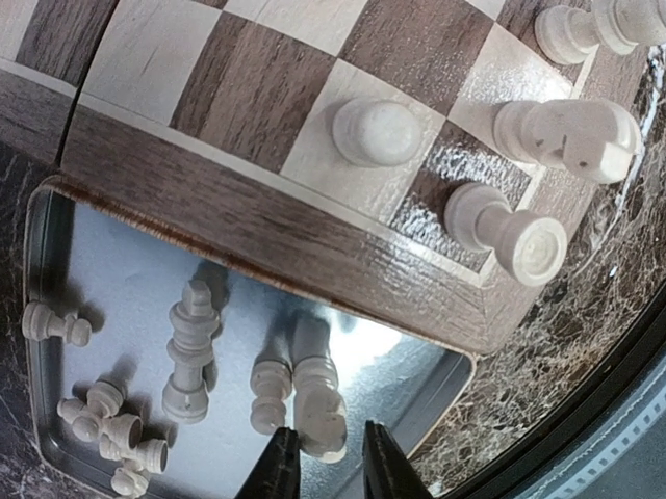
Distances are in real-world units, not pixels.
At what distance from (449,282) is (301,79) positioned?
0.06 m

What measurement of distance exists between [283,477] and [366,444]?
0.03m

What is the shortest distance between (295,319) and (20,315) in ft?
0.42

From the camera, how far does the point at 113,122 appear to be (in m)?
0.07

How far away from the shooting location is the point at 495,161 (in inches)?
3.25

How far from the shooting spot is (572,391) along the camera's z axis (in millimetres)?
145

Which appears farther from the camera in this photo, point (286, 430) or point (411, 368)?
point (411, 368)

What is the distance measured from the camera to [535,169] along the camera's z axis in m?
0.08

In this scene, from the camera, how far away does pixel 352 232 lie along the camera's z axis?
3.43 inches

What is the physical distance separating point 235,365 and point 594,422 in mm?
210

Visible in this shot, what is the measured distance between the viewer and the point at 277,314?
0.12 m

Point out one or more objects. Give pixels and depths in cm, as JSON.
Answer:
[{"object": "grey tray", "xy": [135, 270], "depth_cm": 11.3}, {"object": "board", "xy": [260, 125], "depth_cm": 7.8}]

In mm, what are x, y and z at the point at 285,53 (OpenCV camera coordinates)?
(-9, -45, 72)

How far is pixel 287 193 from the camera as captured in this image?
8.3 centimetres

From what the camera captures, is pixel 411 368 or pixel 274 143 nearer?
pixel 274 143

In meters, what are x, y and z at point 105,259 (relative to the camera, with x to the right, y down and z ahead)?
(-0.078, 0.003, 0.111)

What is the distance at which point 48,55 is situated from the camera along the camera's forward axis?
0.07 metres
